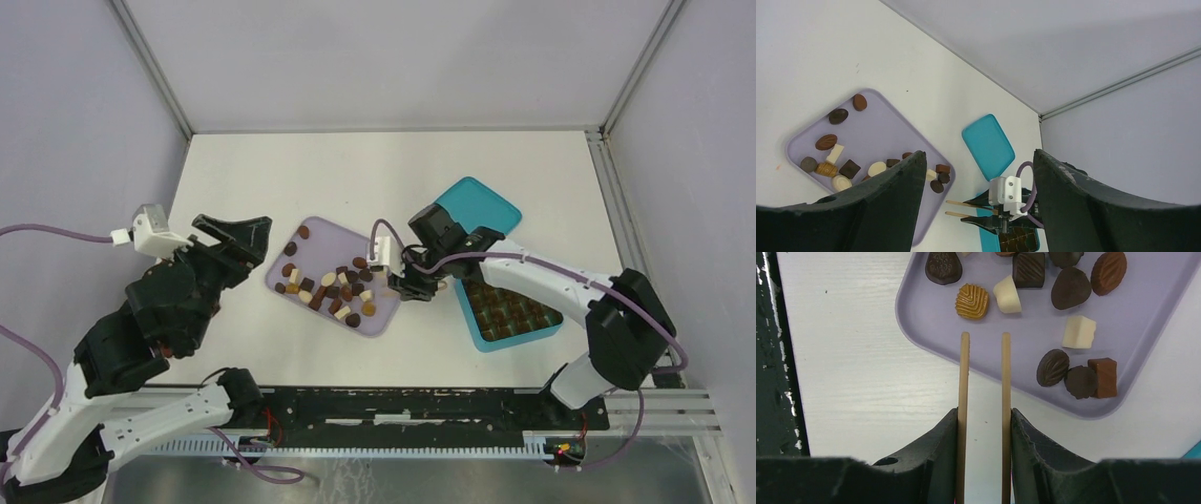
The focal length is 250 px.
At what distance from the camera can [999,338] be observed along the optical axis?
22.7 centimetres

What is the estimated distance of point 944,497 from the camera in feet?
0.290

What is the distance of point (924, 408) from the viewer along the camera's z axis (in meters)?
0.238

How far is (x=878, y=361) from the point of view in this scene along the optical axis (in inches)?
9.11

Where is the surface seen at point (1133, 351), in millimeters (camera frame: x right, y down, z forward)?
(143, -24, 227)

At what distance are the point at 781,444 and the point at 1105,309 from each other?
0.326 meters

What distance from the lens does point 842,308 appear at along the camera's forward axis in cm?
22.5

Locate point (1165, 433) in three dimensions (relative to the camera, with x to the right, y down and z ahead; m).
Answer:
(0.186, 0.055, 0.242)

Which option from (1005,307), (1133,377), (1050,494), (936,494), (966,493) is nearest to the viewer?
(1050,494)

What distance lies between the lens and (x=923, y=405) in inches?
9.34

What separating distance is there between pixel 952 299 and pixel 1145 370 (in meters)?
0.190

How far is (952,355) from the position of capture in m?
0.228

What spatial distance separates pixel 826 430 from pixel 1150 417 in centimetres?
31.4

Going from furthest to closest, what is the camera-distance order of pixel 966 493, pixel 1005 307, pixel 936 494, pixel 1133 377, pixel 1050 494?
pixel 966 493
pixel 1133 377
pixel 1005 307
pixel 936 494
pixel 1050 494

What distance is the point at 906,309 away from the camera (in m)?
0.220

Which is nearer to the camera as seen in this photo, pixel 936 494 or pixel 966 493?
pixel 936 494

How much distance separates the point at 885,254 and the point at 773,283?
100 mm

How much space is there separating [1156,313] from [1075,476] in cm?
24.2

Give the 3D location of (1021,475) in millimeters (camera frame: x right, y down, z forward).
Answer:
(16, 35, 90)

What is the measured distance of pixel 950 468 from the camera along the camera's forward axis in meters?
0.102

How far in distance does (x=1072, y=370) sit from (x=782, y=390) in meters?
0.260

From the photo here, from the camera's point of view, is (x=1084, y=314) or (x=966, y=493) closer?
(x=1084, y=314)

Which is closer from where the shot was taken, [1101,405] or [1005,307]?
[1005,307]
